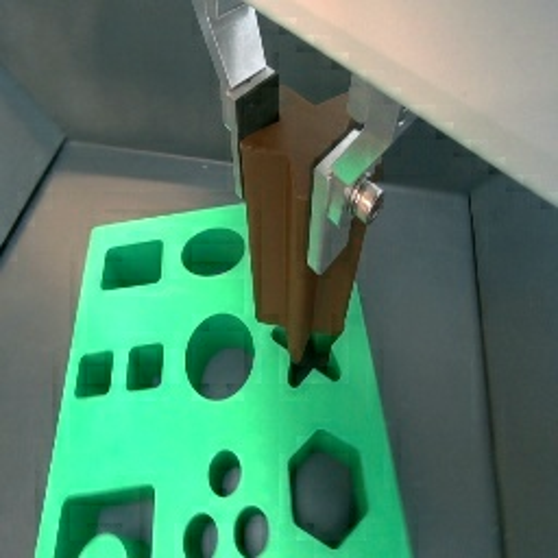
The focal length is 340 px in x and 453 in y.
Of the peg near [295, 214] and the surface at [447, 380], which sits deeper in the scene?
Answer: the surface at [447, 380]
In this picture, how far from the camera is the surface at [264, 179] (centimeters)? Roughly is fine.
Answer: 14 cm
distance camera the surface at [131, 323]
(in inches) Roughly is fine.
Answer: 11 in
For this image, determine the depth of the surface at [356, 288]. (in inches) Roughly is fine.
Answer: 11 in
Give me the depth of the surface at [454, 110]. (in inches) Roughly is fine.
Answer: 3 in
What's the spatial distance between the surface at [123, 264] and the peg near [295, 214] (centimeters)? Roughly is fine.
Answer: 24 cm
